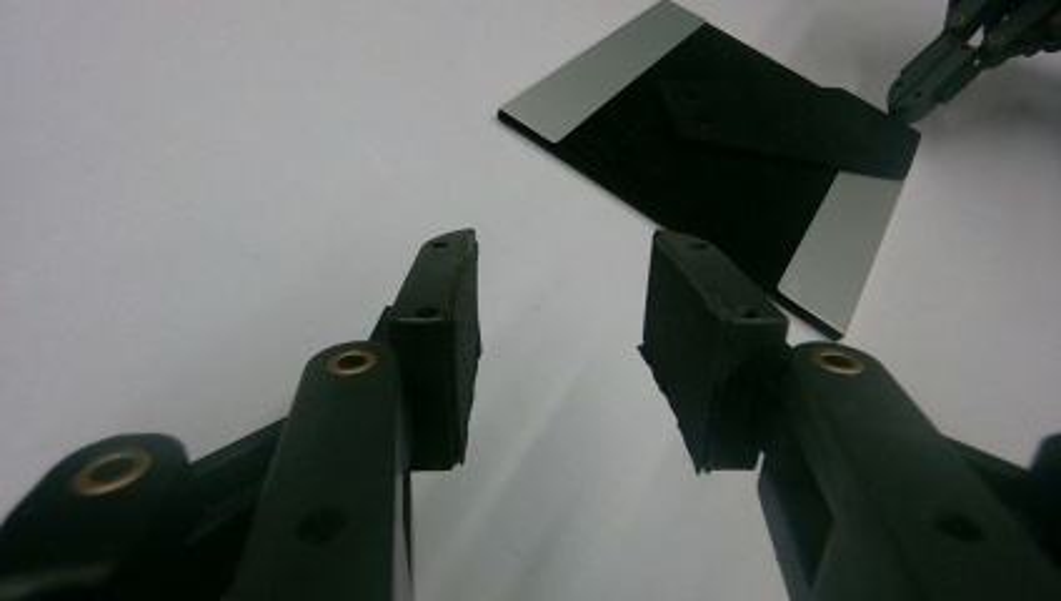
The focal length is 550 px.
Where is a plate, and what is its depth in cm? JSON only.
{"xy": [601, 76], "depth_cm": 26.5}
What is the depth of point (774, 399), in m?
0.080
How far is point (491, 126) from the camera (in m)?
0.229
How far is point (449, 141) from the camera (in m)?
0.218
